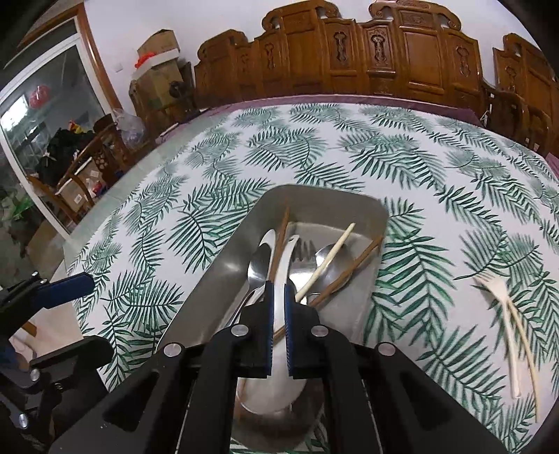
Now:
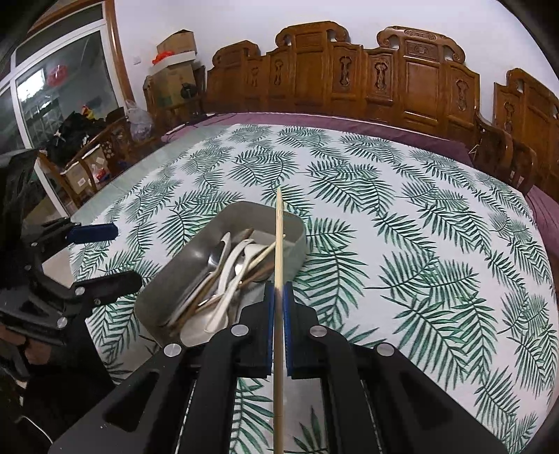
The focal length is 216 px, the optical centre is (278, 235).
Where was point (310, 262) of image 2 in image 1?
[386, 256]
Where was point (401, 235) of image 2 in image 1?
[467, 210]
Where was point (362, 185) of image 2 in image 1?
[408, 157]
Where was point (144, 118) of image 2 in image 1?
[135, 124]
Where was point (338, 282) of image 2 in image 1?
[425, 277]
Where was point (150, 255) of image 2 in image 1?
[162, 273]
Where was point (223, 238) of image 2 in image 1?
[263, 239]
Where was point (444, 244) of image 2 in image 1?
[505, 216]
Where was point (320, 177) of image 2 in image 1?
[357, 151]
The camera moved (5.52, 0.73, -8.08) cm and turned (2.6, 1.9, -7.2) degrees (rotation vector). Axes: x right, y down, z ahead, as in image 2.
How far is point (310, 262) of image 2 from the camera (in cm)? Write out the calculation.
In image 1: (386, 256)
Lens distortion: too large to triangulate
Estimated depth ≈ 27.6 cm
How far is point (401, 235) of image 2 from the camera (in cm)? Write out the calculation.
In image 1: (467, 210)
Lens distortion: too large to triangulate
Estimated depth ≈ 28.6 cm
